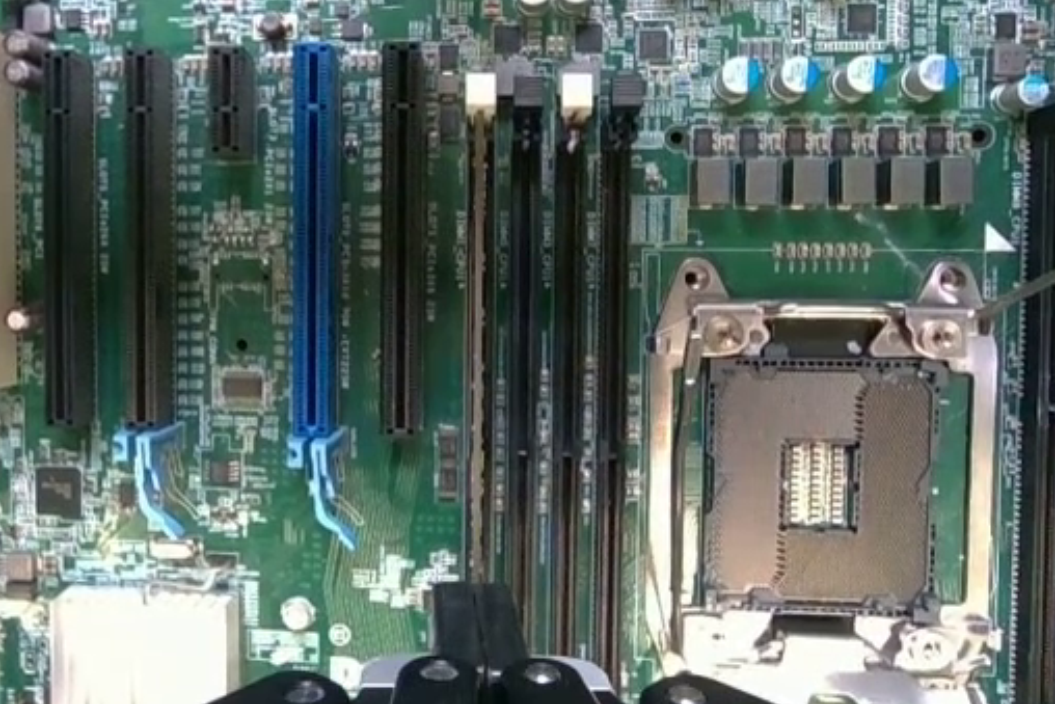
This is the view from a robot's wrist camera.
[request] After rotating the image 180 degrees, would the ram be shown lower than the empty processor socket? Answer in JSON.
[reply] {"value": "yes"}
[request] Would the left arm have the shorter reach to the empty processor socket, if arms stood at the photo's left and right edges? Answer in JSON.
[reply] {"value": "no"}
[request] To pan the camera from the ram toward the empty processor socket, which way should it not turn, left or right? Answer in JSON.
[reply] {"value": "left"}
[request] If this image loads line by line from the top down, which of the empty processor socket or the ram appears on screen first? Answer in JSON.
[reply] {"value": "the ram"}
